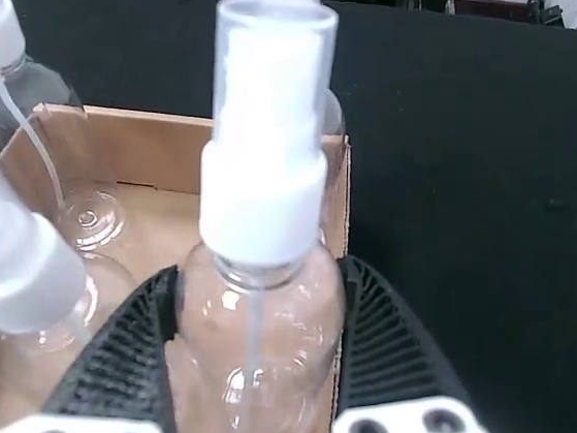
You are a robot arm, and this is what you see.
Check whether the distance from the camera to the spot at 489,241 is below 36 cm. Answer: Yep.
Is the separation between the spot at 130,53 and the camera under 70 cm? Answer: Yep.
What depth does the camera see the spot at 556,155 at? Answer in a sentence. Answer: The depth is 31.3 cm.
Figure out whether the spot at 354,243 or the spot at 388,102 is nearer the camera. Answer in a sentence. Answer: It's the spot at 354,243.
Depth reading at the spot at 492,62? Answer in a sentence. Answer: It's about 36.8 cm away.
